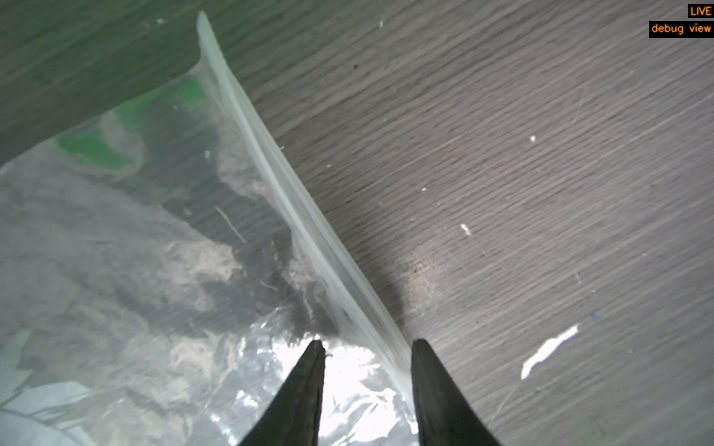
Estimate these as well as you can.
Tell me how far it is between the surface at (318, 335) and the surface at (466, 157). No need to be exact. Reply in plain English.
I get 3in.
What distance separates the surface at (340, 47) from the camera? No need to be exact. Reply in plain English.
The depth is 3in.
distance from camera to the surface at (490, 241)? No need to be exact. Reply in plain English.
The camera is 4in from the surface at (490, 241).
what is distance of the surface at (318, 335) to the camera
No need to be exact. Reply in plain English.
Approximately 4in.
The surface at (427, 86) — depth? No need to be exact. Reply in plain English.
I'd estimate 4in.
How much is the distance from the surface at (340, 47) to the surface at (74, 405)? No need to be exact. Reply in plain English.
My estimate is 6in.
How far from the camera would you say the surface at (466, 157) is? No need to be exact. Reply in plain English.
It's about 4in away.
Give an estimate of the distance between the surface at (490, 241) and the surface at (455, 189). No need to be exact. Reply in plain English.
1in
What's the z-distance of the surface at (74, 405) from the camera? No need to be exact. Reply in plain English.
4in from the camera.
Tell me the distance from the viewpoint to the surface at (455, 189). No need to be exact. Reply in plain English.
Close to 4in.
